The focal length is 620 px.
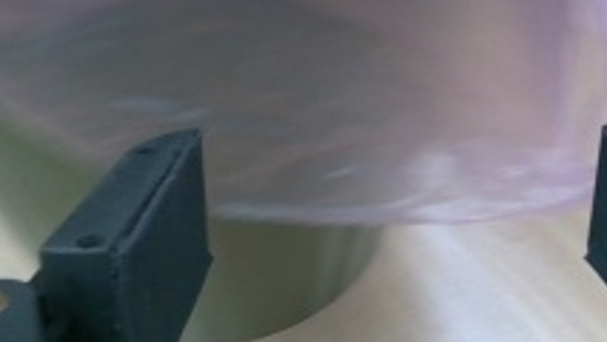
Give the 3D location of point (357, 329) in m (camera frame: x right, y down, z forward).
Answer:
(0.022, 0.061, 0.247)

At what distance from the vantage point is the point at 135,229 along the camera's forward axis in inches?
2.74

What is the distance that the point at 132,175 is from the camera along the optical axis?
80 millimetres

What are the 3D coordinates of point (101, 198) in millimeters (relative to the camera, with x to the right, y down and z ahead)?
(-23, 3, 75)

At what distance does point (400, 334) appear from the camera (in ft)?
0.806

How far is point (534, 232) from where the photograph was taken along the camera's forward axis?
27.7 centimetres

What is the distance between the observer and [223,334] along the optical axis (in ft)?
0.776

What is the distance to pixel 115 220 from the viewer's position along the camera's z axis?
69 millimetres

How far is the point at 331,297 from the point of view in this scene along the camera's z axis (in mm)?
252

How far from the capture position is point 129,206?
0.072m

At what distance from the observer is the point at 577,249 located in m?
0.272
